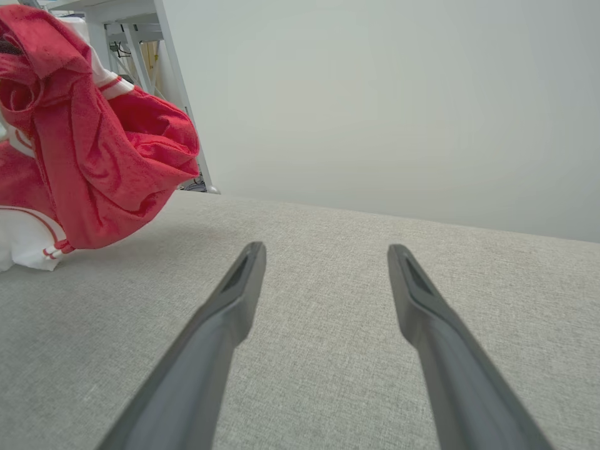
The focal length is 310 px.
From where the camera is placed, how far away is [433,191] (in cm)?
57.6

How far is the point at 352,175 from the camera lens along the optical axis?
2.103 ft

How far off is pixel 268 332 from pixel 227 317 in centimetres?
17.6

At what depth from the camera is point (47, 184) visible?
0.941 ft

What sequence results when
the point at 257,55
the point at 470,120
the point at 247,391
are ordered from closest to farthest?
the point at 247,391
the point at 470,120
the point at 257,55

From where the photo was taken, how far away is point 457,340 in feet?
0.223

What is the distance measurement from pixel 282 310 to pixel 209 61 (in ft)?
2.033

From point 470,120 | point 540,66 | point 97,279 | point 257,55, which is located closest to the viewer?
point 97,279

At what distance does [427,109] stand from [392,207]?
204 millimetres

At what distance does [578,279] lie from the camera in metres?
0.257

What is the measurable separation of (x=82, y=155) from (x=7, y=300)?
0.631 ft

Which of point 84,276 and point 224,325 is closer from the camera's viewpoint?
point 224,325

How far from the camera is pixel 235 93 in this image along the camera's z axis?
26.67 inches

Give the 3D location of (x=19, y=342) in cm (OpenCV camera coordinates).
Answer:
(-24.6, 10.3, 27.0)

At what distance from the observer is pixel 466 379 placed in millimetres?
61

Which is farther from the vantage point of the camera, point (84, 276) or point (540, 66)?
point (540, 66)

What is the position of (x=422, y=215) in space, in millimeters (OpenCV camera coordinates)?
(249, -20, 610)

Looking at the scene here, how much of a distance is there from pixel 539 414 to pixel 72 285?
1.359 feet

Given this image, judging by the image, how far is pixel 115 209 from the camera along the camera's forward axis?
302 millimetres

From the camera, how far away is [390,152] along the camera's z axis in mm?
579

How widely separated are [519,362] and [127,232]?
0.360 metres

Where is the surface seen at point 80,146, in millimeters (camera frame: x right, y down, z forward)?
(-187, -67, 265)

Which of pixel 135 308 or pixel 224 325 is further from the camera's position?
pixel 135 308
